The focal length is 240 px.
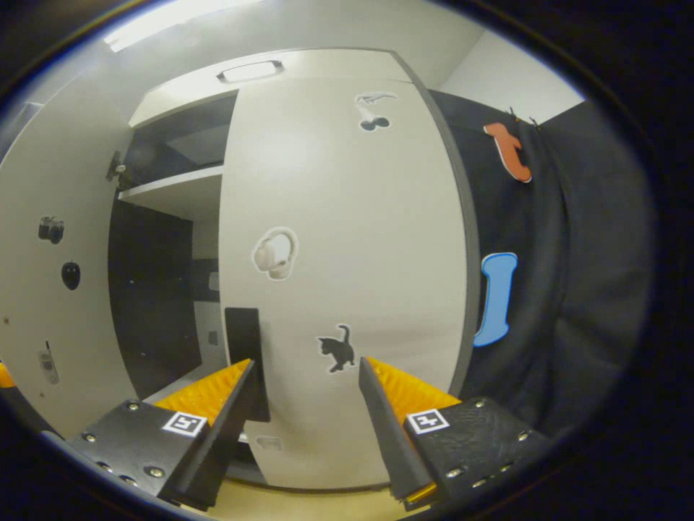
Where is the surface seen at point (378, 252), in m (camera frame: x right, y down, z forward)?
(0.029, -0.009, 0.211)

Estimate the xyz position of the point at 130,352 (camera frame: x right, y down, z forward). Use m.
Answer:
(-0.363, 0.184, 0.236)

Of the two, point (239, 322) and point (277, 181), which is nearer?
point (239, 322)

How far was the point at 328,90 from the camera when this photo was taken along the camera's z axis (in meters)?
0.222

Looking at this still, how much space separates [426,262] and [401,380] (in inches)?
5.22

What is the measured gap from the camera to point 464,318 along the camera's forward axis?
217mm

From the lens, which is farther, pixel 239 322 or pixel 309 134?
pixel 309 134

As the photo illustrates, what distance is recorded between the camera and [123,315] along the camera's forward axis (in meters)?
0.239

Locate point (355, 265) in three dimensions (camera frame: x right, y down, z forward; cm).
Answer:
(0.8, 0.5, 20.8)

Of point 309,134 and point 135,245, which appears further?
point 135,245

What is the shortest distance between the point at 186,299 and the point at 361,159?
0.528 meters

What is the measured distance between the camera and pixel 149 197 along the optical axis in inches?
10.62

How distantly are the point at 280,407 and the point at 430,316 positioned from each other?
0.187 meters

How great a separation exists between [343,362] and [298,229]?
14.8 cm

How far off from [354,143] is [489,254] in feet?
1.761

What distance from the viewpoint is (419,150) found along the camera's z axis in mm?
223

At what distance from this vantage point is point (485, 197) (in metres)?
0.567

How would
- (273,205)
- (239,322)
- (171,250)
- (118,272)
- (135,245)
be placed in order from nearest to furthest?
(239,322), (273,205), (118,272), (135,245), (171,250)

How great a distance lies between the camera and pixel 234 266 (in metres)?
0.196

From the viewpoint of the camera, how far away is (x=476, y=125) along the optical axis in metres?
0.587

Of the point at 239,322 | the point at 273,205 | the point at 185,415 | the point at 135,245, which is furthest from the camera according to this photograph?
the point at 135,245

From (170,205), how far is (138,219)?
74 millimetres

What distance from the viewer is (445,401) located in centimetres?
8.6
